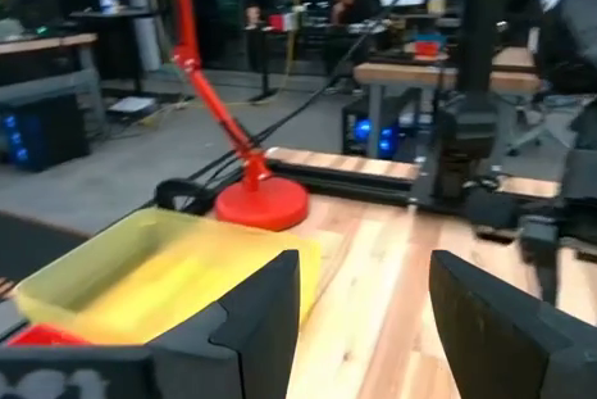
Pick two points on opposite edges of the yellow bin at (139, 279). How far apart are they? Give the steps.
Physical size ≈ 29.3 cm
Edge pixels: (13, 295), (318, 251)
Apparent size = √((318 - 13)² + (295 - 251)²) = 308 px
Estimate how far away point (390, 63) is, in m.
1.984
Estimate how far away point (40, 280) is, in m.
0.409
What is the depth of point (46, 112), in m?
2.874
